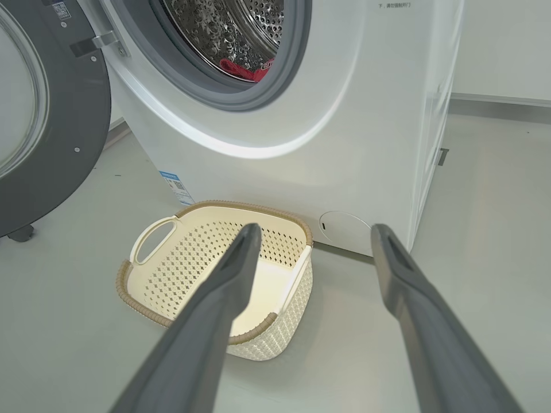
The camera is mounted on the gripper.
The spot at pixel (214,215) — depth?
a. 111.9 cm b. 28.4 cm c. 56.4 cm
c
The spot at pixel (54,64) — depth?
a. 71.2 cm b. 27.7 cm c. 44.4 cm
c
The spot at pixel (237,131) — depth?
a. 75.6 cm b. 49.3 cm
b
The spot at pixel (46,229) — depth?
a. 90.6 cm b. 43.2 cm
a
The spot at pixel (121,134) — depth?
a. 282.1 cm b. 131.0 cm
b
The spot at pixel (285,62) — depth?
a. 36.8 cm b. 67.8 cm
a
